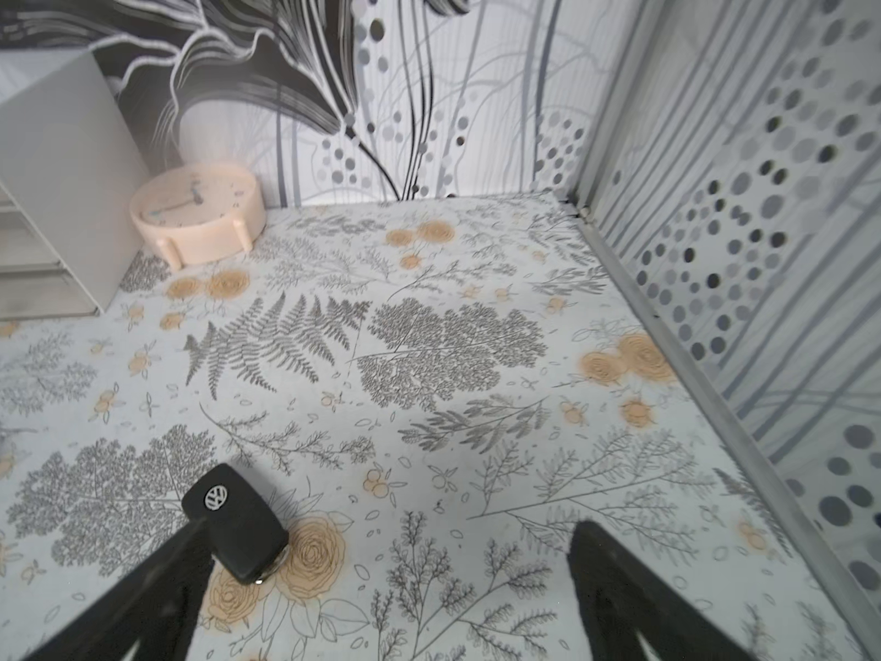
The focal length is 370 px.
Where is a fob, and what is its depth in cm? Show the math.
Pixel: (246, 533)
Edge pixels: (200, 478), (273, 571)
Size in pixels = √((273 − 200)² + (571 − 478)²) = 118 px
Physical size ≈ 6.7 cm
Distance from the camera = focal length × physical size / size in pixels = 370 × 6.7 / 118 = 21.0 cm
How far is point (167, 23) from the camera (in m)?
0.341
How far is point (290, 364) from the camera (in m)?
0.294
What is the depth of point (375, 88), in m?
0.400
